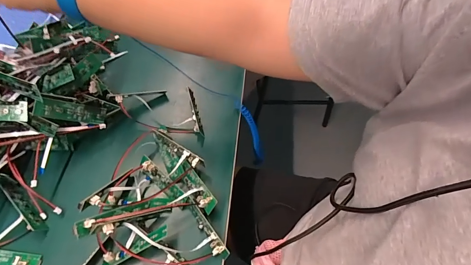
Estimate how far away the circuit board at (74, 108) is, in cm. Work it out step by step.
Edge pixels: (34, 105), (105, 118)
Physical size ≈ 9.1 cm
Size in the image = √((105 − 34)² + (118 − 105)²) = 72 px
Focal length ≈ 290 px
Distance from the camera = focal length × physical size / size in the image = 290 × 9.1 / 72 = 36.7 cm
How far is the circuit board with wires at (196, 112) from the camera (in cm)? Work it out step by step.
Edge pixels: (190, 87), (199, 133)
Physical size ≈ 6.9 cm
Size in the image = √((199 − 190)² + (133 − 87)²) = 47 px
Distance from the camera = focal length × physical size / size in the image = 290 × 6.9 / 47 = 42.6 cm
